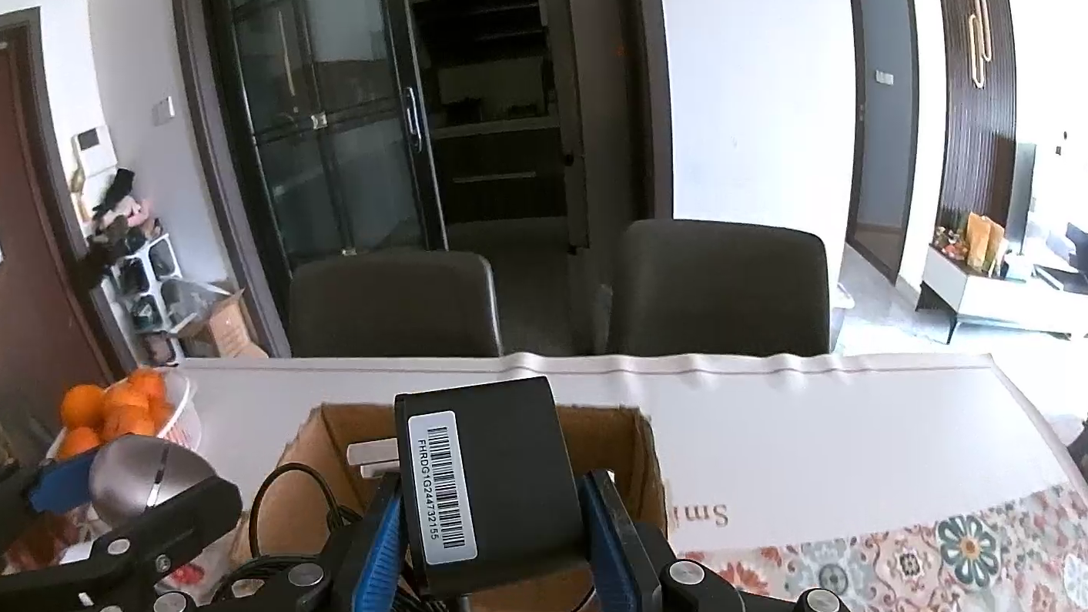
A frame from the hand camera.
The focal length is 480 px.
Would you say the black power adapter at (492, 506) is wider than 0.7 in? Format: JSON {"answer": true}
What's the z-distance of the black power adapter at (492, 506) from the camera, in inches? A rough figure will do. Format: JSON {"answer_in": 4}
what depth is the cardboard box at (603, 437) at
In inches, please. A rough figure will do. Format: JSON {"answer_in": 12}
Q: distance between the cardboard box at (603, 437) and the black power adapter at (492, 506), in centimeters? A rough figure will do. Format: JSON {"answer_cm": 21}
